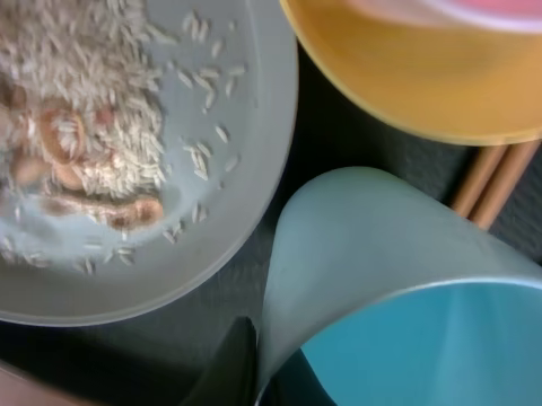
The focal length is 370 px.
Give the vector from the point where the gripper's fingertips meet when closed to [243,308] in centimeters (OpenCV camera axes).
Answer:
(-1.0, 1.5, 7.8)

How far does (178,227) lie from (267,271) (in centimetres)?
4.4

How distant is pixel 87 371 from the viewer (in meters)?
0.17

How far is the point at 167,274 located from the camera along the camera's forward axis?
15.3 centimetres

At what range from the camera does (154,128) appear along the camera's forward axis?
5.37 inches

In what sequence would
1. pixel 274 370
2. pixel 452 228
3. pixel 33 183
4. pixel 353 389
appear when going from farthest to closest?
pixel 33 183
pixel 353 389
pixel 452 228
pixel 274 370

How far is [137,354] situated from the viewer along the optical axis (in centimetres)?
18.1

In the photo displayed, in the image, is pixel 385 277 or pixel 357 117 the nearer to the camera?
pixel 385 277

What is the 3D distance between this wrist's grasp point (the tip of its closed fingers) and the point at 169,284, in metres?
0.07

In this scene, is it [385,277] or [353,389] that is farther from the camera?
[353,389]

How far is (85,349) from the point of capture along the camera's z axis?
176mm

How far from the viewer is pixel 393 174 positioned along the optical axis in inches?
5.98

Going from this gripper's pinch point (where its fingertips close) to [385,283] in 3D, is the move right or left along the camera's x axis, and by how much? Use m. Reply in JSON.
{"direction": "right", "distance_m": 0.026}

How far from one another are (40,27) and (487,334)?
0.17m

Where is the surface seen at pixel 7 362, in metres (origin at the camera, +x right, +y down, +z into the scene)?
(-0.118, 0.072, 0.159)

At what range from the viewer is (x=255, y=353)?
0.260ft

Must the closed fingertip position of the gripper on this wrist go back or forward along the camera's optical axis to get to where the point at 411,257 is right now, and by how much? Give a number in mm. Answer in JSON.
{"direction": "back", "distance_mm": 18}

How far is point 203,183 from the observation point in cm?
14.6

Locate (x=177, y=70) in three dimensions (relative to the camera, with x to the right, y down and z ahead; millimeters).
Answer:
(-34, -48, 130)

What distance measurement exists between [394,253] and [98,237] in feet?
0.40

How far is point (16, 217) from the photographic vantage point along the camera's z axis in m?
0.14

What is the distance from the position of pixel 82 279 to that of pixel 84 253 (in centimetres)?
1.2

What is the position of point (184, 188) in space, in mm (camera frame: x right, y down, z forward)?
(-35, -6, 147)

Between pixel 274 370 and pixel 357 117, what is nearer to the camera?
pixel 274 370

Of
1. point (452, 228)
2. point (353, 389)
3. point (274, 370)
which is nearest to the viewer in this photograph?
point (274, 370)

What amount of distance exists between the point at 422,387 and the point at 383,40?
0.12 m
